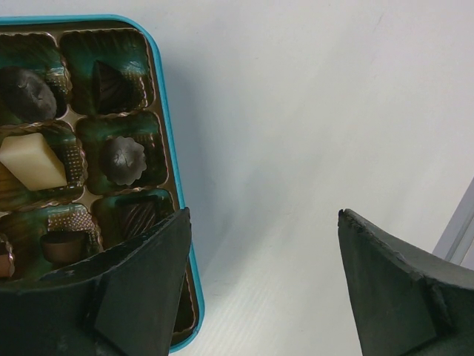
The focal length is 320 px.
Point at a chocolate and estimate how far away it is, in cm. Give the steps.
Location: (25, 93)
Edges: (8, 108), (43, 80)
Span in the image = sqrt((43 - 8)^2 + (108 - 80)^2) = 45 px
Physical span: about 2.3 cm
Depth = focal length * physical span / span in the image = 320 * 2.3 / 45 = 16.4 cm
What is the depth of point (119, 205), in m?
0.176
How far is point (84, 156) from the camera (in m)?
0.167
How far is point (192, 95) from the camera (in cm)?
23.1
